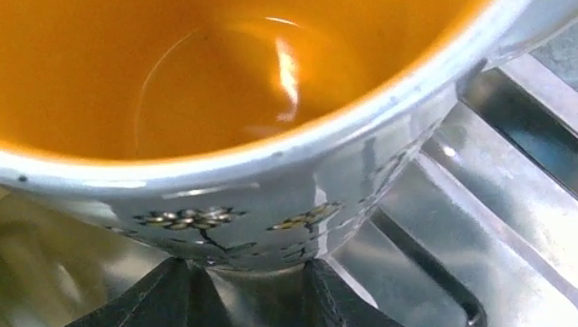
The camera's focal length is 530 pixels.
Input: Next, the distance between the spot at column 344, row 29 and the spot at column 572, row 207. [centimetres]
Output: ~8.8 cm
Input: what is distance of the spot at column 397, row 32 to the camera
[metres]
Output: ~0.118 m
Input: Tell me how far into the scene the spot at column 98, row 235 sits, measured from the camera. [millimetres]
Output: ~163 mm
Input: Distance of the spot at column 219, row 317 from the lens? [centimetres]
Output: ~15.5 cm
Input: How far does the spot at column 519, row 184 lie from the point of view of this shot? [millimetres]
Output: ~163 mm
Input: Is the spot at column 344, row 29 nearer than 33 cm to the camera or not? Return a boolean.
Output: true
